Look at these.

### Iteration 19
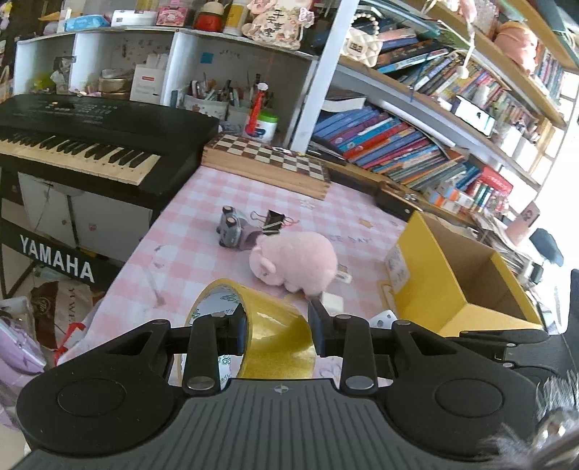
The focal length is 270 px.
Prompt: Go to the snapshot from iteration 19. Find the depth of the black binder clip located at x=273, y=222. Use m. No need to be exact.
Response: 0.41 metres


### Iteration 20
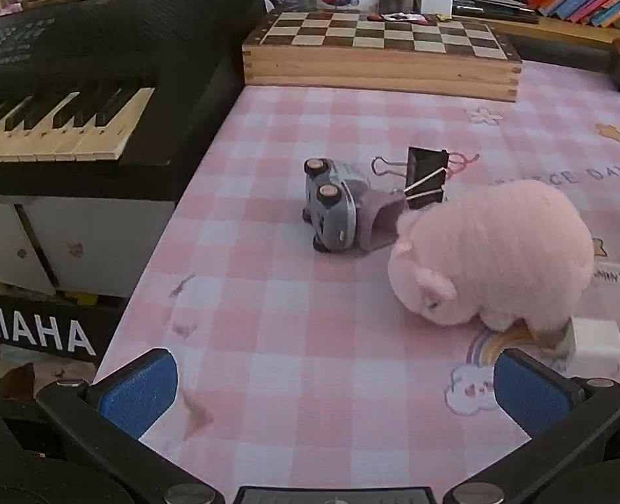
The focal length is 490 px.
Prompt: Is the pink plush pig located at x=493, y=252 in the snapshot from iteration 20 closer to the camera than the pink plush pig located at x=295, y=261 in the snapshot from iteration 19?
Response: Yes

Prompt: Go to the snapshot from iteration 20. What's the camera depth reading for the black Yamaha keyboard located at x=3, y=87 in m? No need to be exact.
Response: 0.48 metres

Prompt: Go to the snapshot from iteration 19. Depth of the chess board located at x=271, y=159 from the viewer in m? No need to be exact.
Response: 0.58 metres

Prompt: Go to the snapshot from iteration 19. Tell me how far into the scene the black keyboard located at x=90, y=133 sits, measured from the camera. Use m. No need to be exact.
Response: 0.48 metres

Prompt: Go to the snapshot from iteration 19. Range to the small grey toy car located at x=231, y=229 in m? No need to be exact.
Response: 0.36 metres

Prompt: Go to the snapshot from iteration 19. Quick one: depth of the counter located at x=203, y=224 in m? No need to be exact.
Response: 0.40 metres

